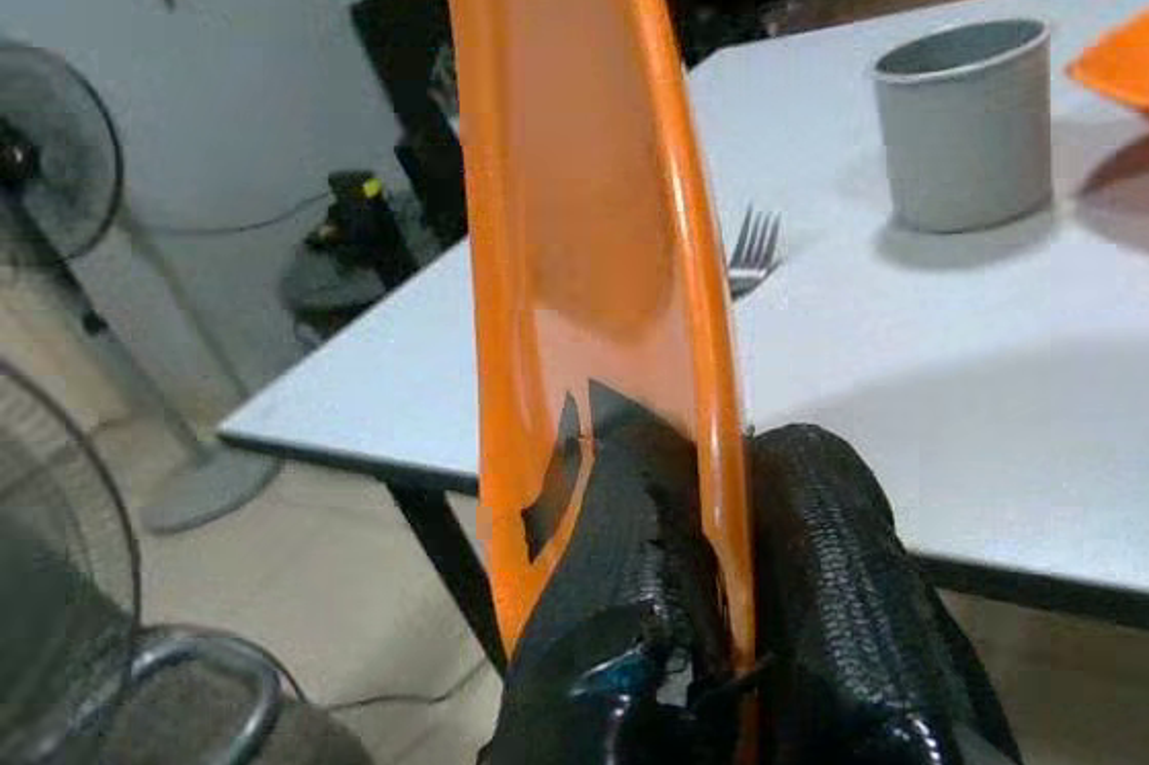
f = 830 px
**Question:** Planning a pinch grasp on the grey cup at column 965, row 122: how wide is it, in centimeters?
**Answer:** about 7.7 centimeters

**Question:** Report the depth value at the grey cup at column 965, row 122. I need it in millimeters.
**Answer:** about 390 millimeters

